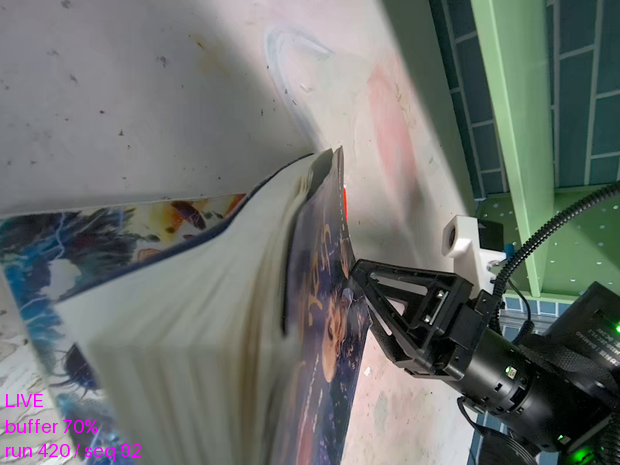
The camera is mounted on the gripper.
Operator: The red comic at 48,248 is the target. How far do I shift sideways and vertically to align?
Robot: 0.117 meters left and 0.045 meters up
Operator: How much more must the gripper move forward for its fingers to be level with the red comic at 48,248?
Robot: 0.046 meters
